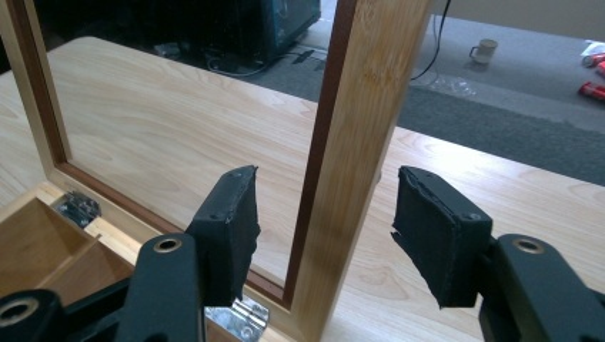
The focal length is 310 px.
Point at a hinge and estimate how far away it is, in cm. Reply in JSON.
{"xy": [76, 207], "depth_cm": 21.1}
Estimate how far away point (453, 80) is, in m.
1.553
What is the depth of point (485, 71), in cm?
159.4
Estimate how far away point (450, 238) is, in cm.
7.1
